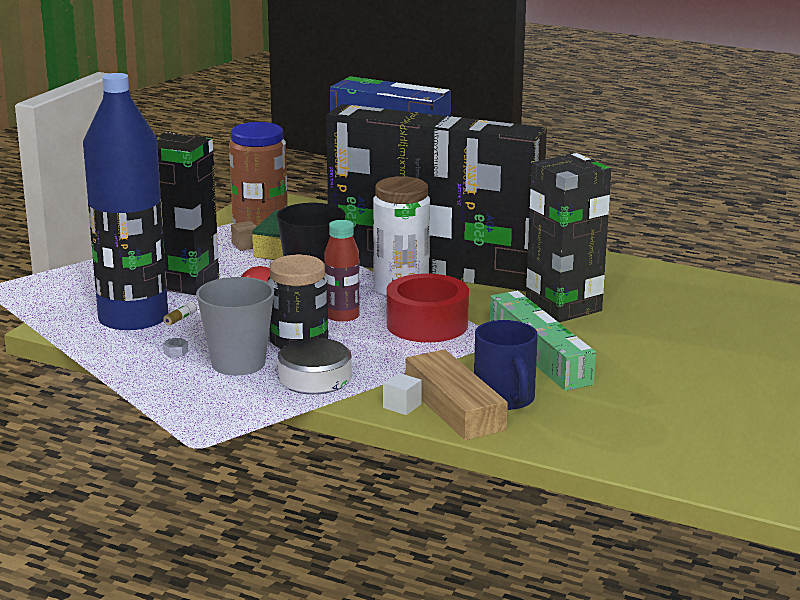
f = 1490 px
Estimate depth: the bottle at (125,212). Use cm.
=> 178 cm
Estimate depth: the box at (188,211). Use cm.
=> 190 cm
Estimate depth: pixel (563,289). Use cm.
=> 186 cm
